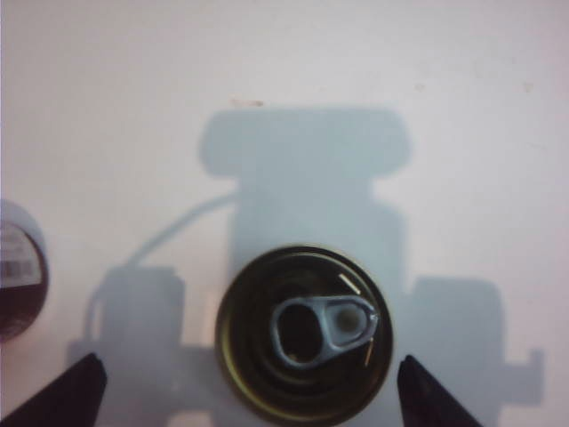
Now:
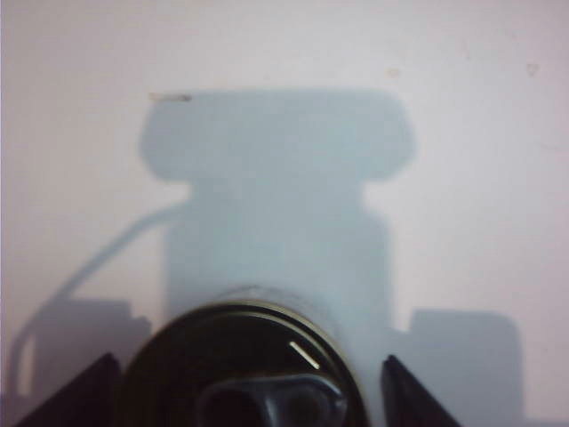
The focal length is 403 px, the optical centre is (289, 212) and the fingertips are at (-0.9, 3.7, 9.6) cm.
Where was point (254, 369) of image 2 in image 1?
[312, 293]
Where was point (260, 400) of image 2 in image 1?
[319, 312]
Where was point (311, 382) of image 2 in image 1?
[354, 301]
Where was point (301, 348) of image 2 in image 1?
[347, 278]
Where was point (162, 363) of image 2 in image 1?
[248, 288]
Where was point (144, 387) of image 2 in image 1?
[236, 304]
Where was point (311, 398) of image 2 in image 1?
[353, 312]
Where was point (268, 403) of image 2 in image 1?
[323, 314]
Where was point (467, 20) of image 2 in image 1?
[478, 45]
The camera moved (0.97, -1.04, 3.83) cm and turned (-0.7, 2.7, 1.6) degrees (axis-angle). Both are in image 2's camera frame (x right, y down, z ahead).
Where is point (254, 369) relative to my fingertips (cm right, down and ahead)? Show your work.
Match in image 1: (312, 293)
Lens distortion: small
Without the rotation = (312, 293) rotated by (0.7, -2.7, -1.6) degrees = (295, 287)
Parallax in y = 287 − 369 = -82 px
Pixels from centre = 287 − 212 = 75 px
Depth = (focal length × move down − pixels from centre × move ahead) / parallax = (403 × (-1.04) − 75 × 3.83) / (-82) = (-419.12 − 287.25) / (-82) = -706.37 / (-82) = 8.6 cm
Right of the camera = (x − centre x) × depth / focal length = (254 − 289) × 8.6 / 403 = -0.7 cm
Down from the camera = (y − centre y) × depth / focal length = (369 − 212) × 8.6 / 403 = 3.4 cm
From the fingertips = (right, down, depth) − fingertips = (-0.7, 3.4, 8.6) − (-0.9, 3.7, 9.6) = (0.2, -0.3, -1.0) cm
Between the fingers? yes
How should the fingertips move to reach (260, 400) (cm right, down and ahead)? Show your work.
Match in image 1: (319, 312)
Lens distortion: small
Without the rotation = (319, 312) rotated by (0.7, -2.7, -1.6) degrees = (303, 306)
Parallax in y = 306 − 400 = -94 px
Pixels from centre = 306 − 212 = 94 px
Depth = (focal length × move down − pixels from centre × move ahead) / parallax = (403 × (-1.04) − 94 × 3.83) / (-94) = (-419.12 − 360.02) / (-94) = -779.14 / (-94) = 8.3 cm
Right of the camera = (x − centre x) × depth / focal length = (260 − 289) × 8.3 / 403 = -0.6 cm
Down from the camera = (y − centre y) × depth / focal length = (400 − 212) × 8.3 / 403 = 3.9 cm
From the fingertips = (right, down, depth) − fingertips = (-0.6, 3.9, 8.3) − (-0.9, 3.7, 9.6) = (0.3, 0.2, -1.3) cm
Between the fingers? yes
